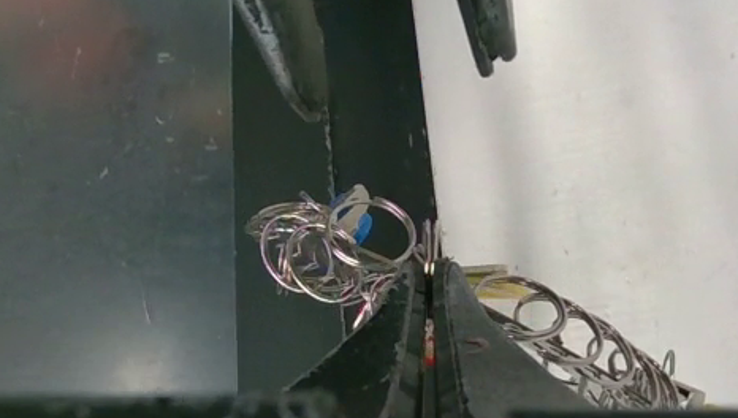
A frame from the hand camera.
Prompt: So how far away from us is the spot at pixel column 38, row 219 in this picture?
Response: It's 18.9 in away.

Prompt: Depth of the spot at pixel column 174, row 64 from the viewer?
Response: About 19.1 in.

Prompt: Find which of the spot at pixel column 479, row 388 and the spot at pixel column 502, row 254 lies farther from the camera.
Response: That's the spot at pixel column 502, row 254.

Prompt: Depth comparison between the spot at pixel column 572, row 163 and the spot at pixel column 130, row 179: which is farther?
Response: Looks like the spot at pixel column 130, row 179.

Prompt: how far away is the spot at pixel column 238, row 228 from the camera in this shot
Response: It's about 17.1 in away.

